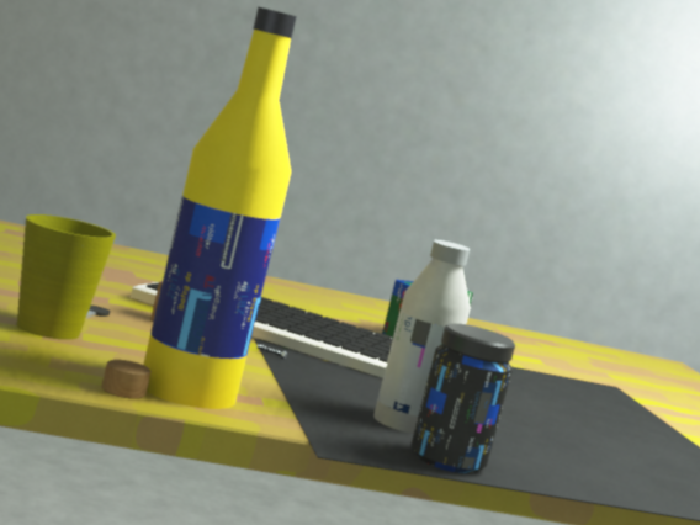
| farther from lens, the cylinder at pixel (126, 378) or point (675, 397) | point (675, 397) |
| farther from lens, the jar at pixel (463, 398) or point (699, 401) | point (699, 401) |
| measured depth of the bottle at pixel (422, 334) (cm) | 106.9 |
